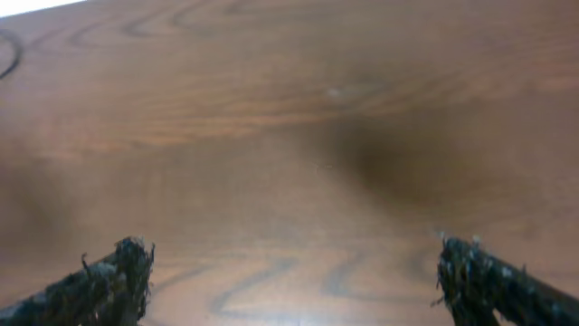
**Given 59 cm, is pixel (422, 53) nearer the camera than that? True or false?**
True

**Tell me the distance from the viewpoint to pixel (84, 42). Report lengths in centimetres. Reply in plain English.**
Pixel (84, 42) lies at roughly 54.5 cm from the camera.

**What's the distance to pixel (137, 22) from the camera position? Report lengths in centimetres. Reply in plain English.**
The z-distance from the camera to pixel (137, 22) is 54.1 cm.

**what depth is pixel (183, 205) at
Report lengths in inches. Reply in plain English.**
Along the camera's viewing axis, pixel (183, 205) is 15.7 in out.

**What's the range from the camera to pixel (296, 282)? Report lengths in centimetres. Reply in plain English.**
In camera coordinates, pixel (296, 282) has a depth of 34.4 cm.

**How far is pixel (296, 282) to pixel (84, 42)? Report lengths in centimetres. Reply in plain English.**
Between pixel (296, 282) and pixel (84, 42), the distance is 57.0 cm.

